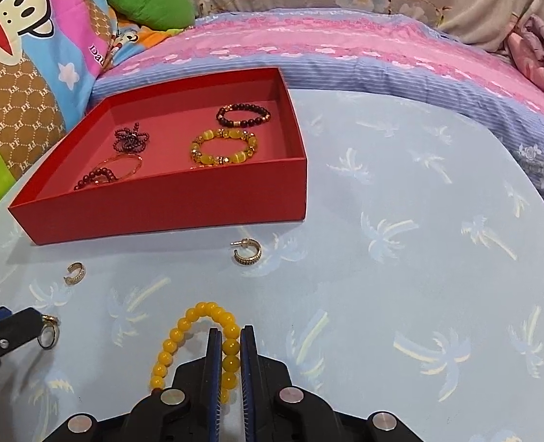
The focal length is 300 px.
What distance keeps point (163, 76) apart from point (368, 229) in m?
0.444

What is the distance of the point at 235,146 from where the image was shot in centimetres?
29.3

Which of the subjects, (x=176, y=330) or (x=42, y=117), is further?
(x=42, y=117)

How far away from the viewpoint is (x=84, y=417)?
54mm

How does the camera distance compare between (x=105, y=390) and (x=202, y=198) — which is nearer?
(x=105, y=390)

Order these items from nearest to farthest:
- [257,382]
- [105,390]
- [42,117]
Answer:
1. [257,382]
2. [105,390]
3. [42,117]

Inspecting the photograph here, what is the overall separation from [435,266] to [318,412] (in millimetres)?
149

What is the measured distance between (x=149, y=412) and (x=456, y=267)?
19.7 cm

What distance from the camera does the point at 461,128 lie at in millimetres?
332

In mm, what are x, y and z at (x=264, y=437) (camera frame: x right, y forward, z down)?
(0, 61, 53)

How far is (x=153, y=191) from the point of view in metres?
0.184

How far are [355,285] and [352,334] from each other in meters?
0.032

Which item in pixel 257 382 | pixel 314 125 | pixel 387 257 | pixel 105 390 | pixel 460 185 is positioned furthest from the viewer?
pixel 314 125

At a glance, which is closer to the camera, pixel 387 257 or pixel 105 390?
pixel 105 390

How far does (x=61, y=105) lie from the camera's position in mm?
393

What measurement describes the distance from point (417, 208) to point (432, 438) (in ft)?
0.538

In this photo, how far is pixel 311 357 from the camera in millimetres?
142

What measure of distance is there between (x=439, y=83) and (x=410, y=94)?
2.40 inches

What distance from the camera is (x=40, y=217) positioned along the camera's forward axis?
0.188m

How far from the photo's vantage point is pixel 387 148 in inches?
11.14

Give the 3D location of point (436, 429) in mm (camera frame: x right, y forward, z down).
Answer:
(87, 106, 97)

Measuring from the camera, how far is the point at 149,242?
0.206 m

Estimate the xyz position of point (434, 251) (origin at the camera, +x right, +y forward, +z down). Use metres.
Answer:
(0.114, 0.187, 0.017)
